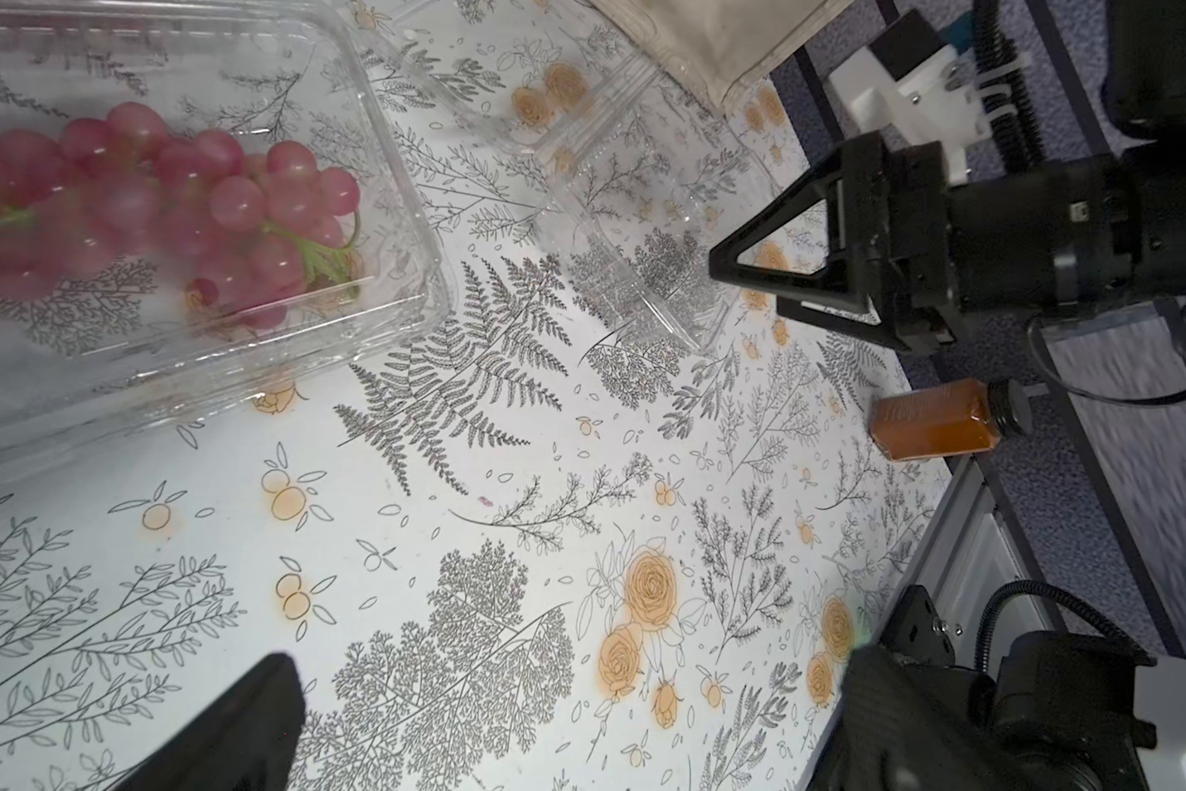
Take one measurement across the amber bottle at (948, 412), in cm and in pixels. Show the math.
Actual size ≈ 5.5 cm
Opposite edges: (945, 384), (953, 455)
Size in pixels = √((953 − 945)² + (455 − 384)²) = 71 px
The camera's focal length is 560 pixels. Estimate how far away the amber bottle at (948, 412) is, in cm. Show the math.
Depth = focal length × actual size ÷ size in pixels = 560 × 5.5 ÷ 71 = 43.4 cm
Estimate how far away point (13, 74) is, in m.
0.208
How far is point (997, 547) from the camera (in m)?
0.585
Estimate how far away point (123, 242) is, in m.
0.186
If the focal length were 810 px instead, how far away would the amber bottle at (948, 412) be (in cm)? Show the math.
Depth = focal length × actual size ÷ size in pixels = 810 × 5.5 ÷ 71 = 62.7 cm
